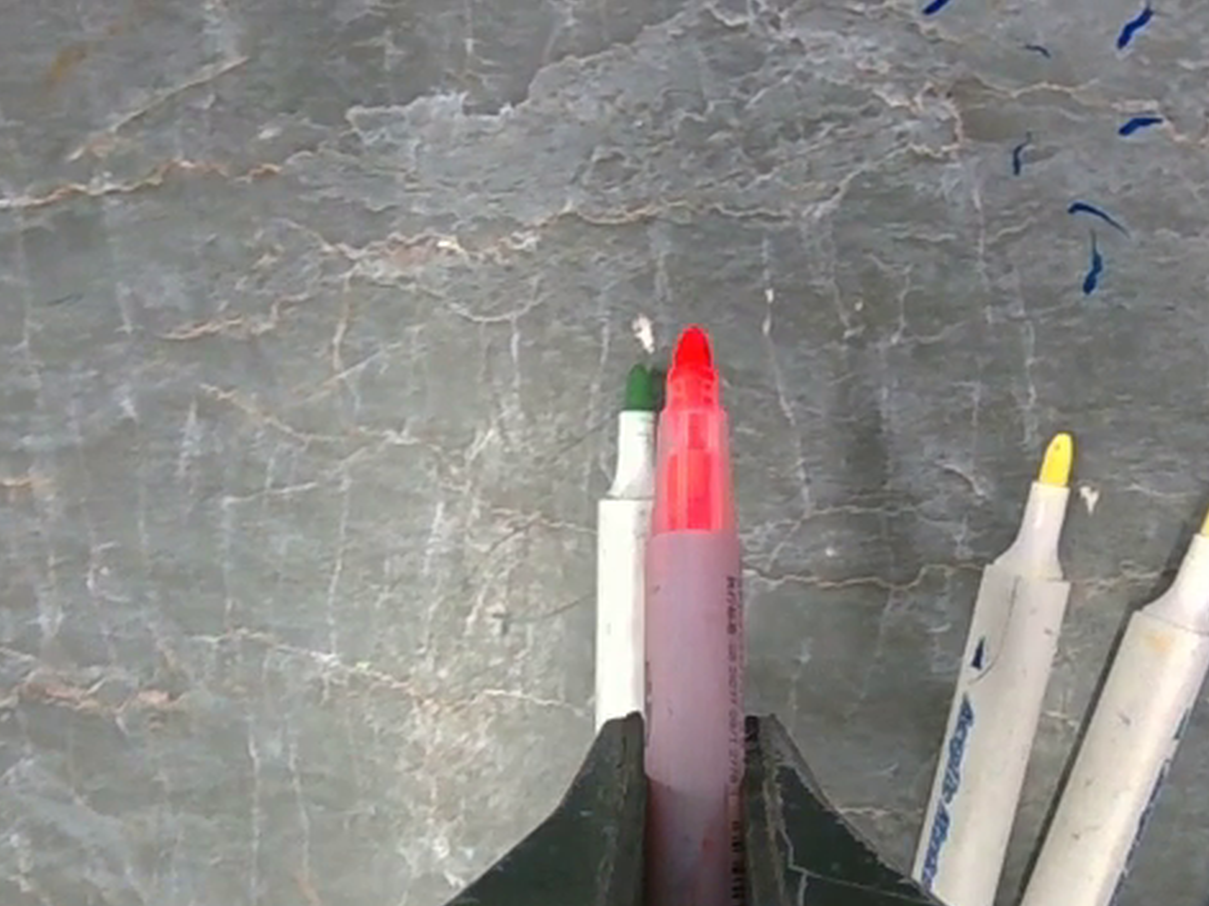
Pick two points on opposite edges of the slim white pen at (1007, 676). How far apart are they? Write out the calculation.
True size ≈ 1.3 cm
Endpoints: (961, 665), (1046, 686)
Apparent size = sqrt((1046 - 961)^2 + (686 - 665)^2) = 88 px
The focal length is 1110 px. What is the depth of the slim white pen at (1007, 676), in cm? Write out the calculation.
Depth = focal length * true size / apparent size = 1110 * 1.3 / 88 = 16.4 cm
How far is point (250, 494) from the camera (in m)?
0.19
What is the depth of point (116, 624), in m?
0.20
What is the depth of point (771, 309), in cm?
17.1
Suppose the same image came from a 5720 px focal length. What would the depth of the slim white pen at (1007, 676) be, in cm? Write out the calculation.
Depth = focal length * true size / apparent size = 5720 * 1.3 / 88 = 84.5 cm
